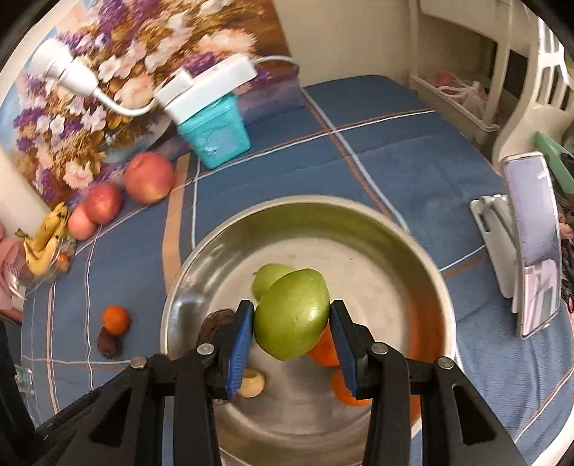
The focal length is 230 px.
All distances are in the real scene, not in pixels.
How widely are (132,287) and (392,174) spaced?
337 millimetres

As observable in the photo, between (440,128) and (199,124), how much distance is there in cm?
32.5

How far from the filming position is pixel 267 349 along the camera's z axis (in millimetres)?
107

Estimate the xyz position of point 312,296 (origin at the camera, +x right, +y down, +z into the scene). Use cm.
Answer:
(1.3, 3.1, 10.8)

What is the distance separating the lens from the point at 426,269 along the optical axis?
0.140 metres

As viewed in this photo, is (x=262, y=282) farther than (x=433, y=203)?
No

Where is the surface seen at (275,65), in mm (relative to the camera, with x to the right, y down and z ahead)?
(-18, -249, 269)

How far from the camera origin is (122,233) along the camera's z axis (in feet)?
0.934

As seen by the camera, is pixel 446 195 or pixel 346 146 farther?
pixel 346 146

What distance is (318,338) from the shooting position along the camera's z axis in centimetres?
10.8

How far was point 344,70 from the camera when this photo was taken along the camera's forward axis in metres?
0.351

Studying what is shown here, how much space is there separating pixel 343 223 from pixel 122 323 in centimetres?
26.2

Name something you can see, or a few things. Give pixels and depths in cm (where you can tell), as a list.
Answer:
- green mango-like fruit (292, 313): 10.3 cm
- stand (531, 245)

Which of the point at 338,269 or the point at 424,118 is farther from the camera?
the point at 424,118

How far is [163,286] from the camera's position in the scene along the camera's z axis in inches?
8.58

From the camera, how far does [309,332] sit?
103 mm

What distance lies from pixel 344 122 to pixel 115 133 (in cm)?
36.7

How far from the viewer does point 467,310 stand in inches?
5.55
